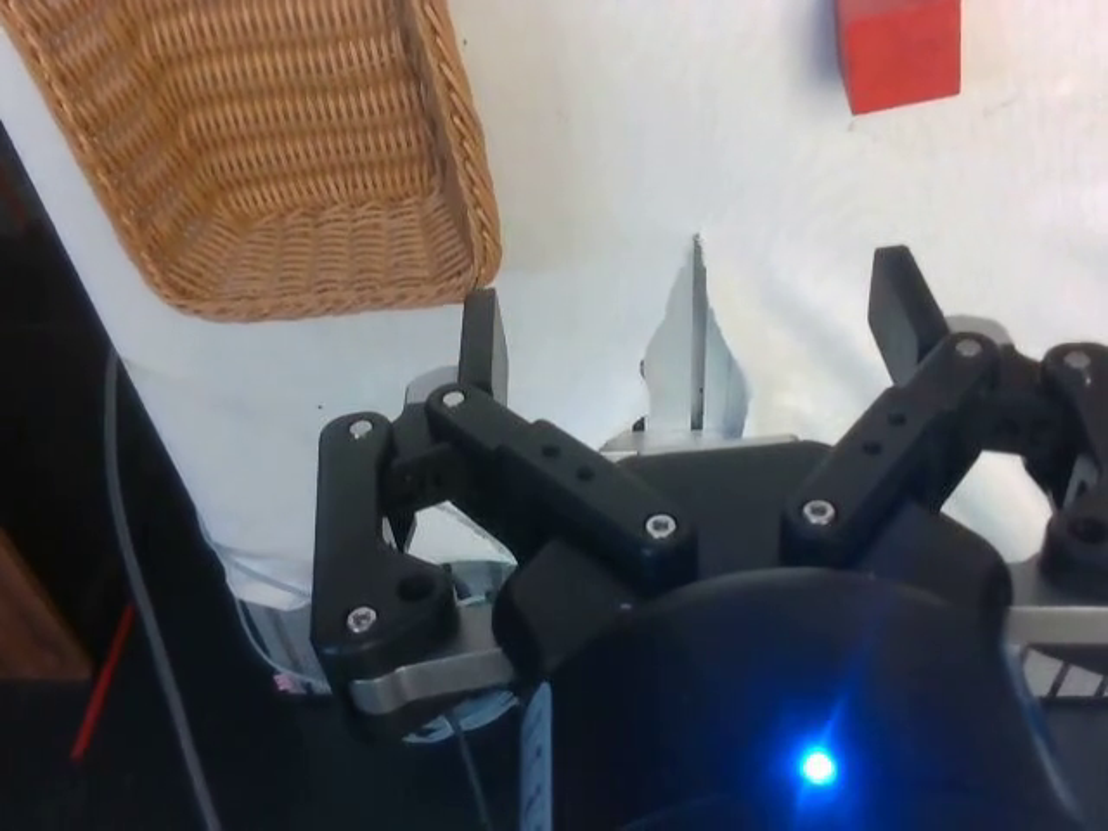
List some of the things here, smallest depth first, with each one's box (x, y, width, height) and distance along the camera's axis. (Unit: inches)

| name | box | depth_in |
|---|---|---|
| red block | [834, 0, 127, 114] | 18.7 |
| brown wicker basket | [0, 0, 500, 320] | 22.7 |

